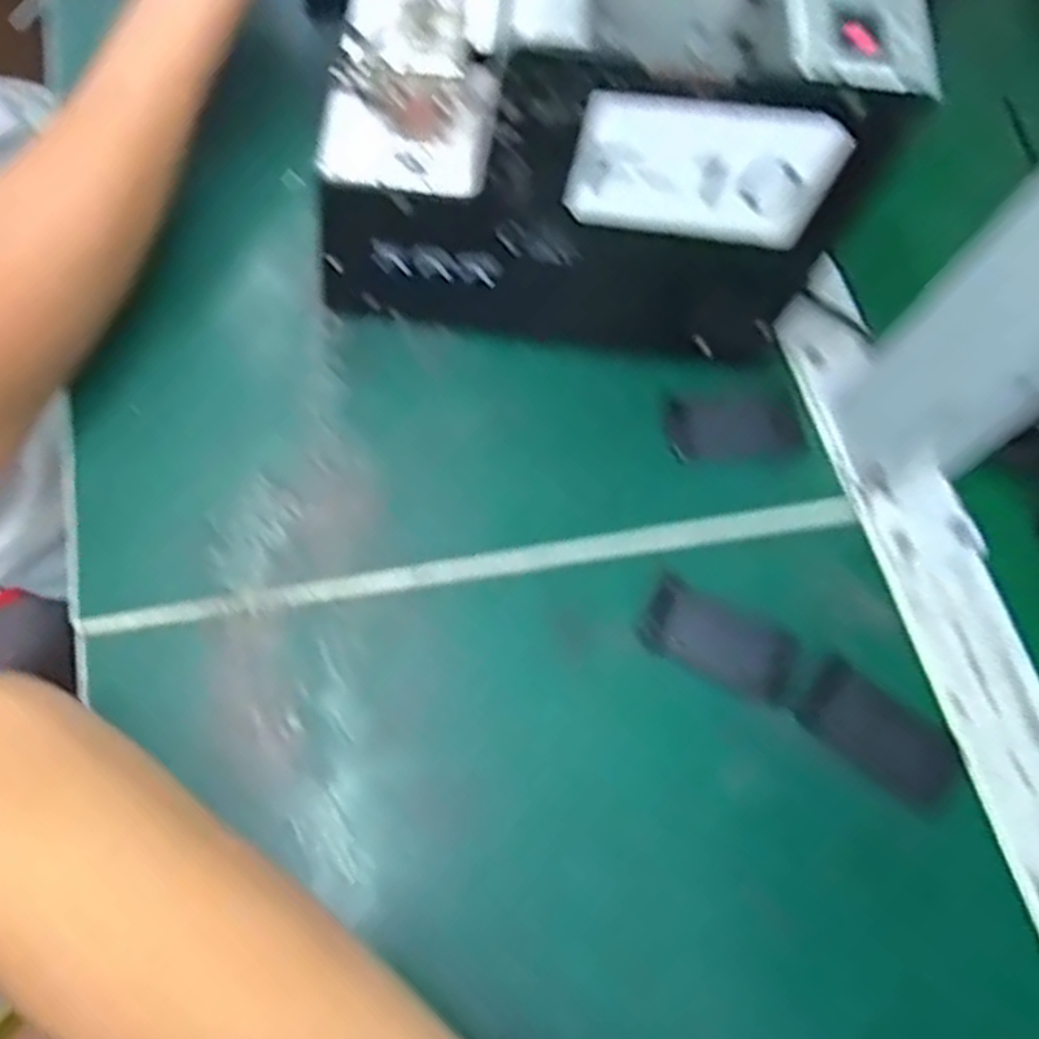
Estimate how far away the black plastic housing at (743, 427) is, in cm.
39.3
